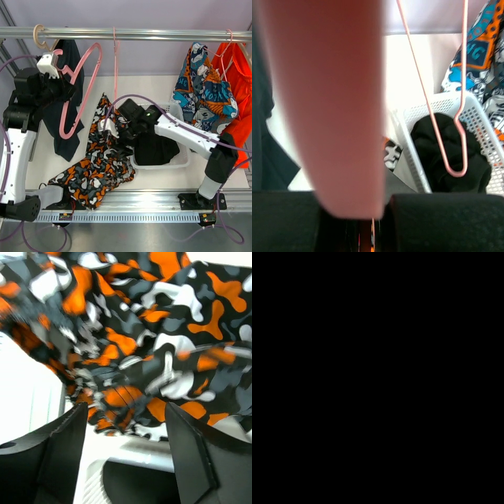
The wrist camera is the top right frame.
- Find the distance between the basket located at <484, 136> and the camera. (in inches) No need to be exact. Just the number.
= 23
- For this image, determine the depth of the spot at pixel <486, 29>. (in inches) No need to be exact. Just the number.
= 22
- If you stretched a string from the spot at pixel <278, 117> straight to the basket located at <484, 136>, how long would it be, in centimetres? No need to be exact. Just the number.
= 56
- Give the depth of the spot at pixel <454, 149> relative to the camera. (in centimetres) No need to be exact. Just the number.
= 44
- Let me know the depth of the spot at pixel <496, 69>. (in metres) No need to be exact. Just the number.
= 0.60
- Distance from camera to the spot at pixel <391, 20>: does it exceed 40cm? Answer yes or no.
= Yes.
